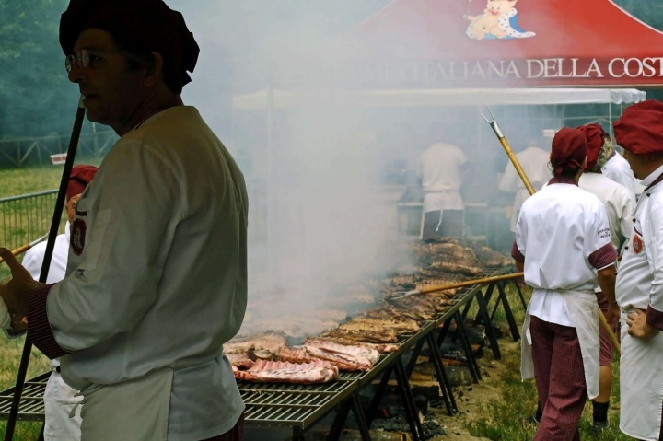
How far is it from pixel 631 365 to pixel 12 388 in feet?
10.3

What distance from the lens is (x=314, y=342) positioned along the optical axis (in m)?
4.77

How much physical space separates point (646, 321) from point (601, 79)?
16.5ft

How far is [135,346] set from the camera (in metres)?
2.07

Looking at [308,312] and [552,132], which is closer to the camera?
[308,312]

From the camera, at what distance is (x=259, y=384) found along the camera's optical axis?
4.10 meters

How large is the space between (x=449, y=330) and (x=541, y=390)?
353cm

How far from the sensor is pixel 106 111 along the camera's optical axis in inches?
86.7

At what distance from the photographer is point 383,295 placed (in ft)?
21.1

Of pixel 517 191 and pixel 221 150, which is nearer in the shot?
pixel 221 150

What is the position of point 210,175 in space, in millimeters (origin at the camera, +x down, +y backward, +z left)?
(-115, -2141, 309)

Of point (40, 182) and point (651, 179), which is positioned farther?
point (40, 182)

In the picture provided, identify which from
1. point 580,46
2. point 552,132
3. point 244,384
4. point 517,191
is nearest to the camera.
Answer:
point 244,384

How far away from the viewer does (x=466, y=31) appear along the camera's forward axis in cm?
862

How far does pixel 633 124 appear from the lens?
14.4ft

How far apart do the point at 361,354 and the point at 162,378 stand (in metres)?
2.44

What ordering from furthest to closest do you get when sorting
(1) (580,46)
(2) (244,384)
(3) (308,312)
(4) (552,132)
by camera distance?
1. (4) (552,132)
2. (1) (580,46)
3. (3) (308,312)
4. (2) (244,384)

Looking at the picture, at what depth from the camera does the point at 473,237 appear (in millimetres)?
12375

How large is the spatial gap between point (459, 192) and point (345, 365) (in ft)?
22.0

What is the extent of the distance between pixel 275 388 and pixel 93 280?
7.18ft

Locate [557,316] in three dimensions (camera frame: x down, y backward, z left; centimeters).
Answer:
(57, -497, -134)

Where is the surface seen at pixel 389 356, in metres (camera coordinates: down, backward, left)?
(0.74, -4.57, -0.31)

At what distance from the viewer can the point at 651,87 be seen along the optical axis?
8.71 metres
